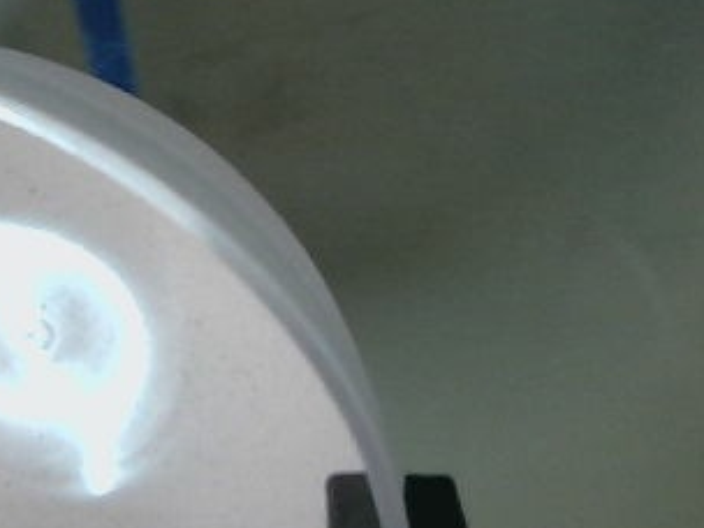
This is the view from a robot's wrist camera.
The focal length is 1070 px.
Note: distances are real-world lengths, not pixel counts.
The estimated distance from pixel (330,274) to pixel (186,286) is 2 inches.
Pixel (186,286) and pixel (325,267) differ in depth, and the closer of them is pixel (186,286).
Measured from the camera, pixel (223,5) is 9 inches away.
